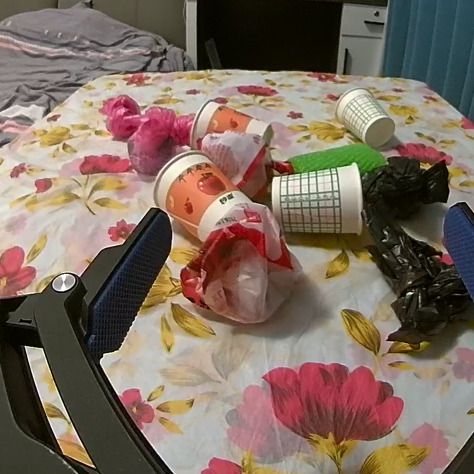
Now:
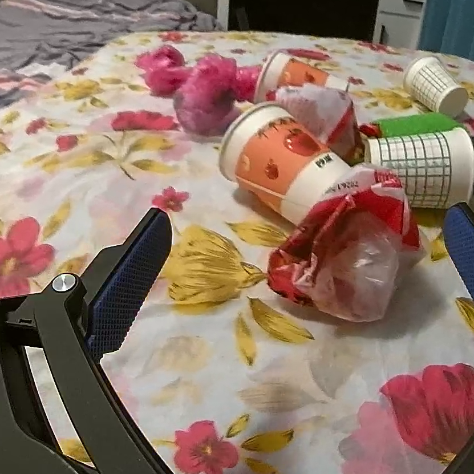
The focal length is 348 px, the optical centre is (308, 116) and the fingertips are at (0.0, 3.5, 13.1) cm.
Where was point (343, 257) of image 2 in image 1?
[229, 273]
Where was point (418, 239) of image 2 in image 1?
[289, 261]
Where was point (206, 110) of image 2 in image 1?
[151, 155]
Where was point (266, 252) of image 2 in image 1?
[180, 269]
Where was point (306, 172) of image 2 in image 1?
[211, 208]
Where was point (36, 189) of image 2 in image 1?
[20, 225]
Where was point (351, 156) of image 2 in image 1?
[263, 190]
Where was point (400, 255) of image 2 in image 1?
[270, 274]
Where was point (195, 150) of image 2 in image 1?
[144, 189]
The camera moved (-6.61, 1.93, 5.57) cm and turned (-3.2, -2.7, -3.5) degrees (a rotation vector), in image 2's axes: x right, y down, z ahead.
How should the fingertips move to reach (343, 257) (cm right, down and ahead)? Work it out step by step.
In image 1: (229, 273)
Lens distortion: too large to triangulate
Depth by eye ≈ 16.3 cm
Right of the camera ≈ 1.7 cm
Down from the camera ≈ 7.0 cm
From the fingertips = (right, down, depth) - fingertips = (1.7, 7.0, 16.3) - (0.0, 3.5, 13.1) = (1.7, 3.5, 3.2) cm
Between the fingers? no
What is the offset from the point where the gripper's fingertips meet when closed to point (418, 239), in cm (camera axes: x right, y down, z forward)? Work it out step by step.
In image 1: (289, 261)
Lens distortion: too large to triangulate
Depth by eye ≈ 17.0 cm
Right of the camera ≈ 5.9 cm
Down from the camera ≈ 6.5 cm
From the fingertips = (right, down, depth) - fingertips = (5.9, 6.5, 17.0) - (0.0, 3.5, 13.1) = (5.9, 3.0, 3.9) cm
Between the fingers? no
